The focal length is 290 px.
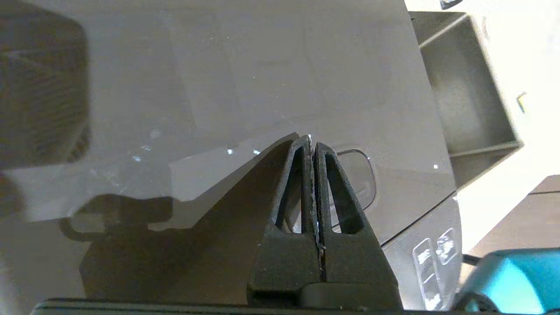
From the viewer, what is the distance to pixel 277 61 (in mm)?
148

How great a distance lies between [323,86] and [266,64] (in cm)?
3.5

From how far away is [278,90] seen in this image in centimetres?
14.6

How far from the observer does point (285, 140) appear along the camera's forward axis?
0.473 ft

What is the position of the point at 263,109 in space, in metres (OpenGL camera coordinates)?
(-0.008, 0.027, -0.141)

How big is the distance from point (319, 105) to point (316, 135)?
17 millimetres

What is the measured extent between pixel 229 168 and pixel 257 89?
42mm

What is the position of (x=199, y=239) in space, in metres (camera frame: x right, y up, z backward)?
(-0.034, -0.032, -0.120)

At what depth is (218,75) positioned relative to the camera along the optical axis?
13.3 cm

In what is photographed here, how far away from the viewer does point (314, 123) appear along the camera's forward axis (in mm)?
154

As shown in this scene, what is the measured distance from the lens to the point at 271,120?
0.466 feet

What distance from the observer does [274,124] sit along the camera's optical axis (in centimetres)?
14.3

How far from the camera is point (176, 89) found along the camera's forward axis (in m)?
0.123

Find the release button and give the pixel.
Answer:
(361, 175)
